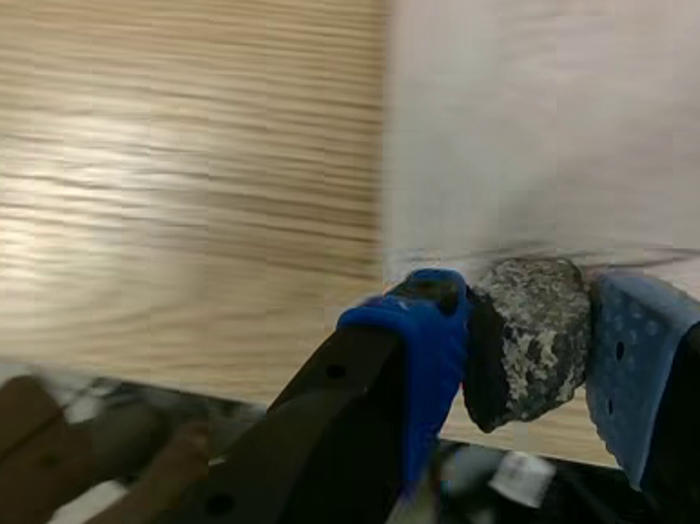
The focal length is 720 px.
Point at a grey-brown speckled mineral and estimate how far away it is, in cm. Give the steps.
Position in the image: (532, 303)
Edge pixels: (470, 345), (588, 345)
Apparent size = 588 - 470 = 118 px
Actual size ≈ 2.4 cm
Depth = focal length × actual size / apparent size = 720 × 2.4 / 118 = 14.6 cm
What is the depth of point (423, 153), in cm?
12.4
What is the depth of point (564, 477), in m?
0.378
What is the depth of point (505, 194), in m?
0.126
